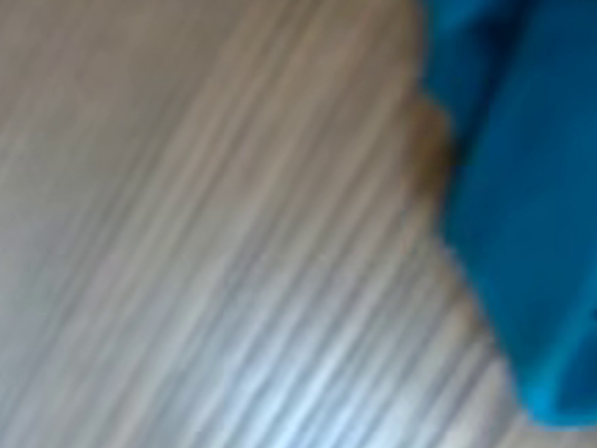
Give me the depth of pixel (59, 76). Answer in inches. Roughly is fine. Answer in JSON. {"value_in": 8}
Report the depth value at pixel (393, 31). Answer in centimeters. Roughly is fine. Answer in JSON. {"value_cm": 22}
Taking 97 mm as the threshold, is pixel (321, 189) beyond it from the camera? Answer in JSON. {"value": true}
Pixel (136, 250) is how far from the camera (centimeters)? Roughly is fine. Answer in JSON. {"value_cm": 22}
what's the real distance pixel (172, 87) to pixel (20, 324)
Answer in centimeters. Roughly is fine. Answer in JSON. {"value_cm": 7}
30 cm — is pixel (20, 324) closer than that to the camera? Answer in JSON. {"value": true}
